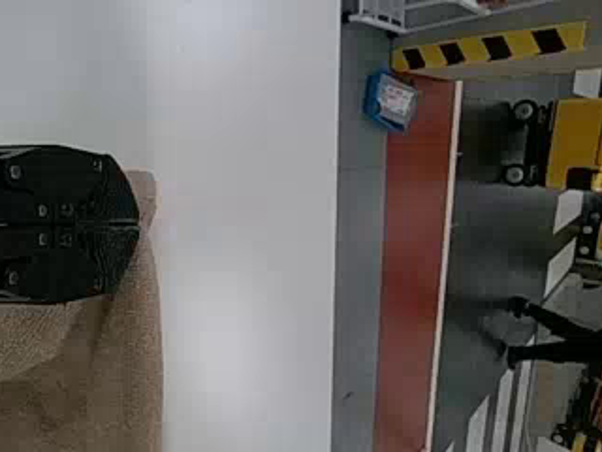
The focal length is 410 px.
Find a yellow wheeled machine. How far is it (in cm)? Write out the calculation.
Position in the image: (574, 127)
Endpoints: (559, 189), (566, 101)
Apparent size = sqrt((566 - 559)**2 + (189 - 101)**2) = 88 px
True size ~ 70.8 cm
Depth = focal length * true size / apparent size = 410 * 70.8 / 88 = 329.9 cm
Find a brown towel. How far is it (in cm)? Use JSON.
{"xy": [53, 390], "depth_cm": 31.8}
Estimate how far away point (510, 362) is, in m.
4.739
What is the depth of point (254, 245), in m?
0.456
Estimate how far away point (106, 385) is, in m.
0.325
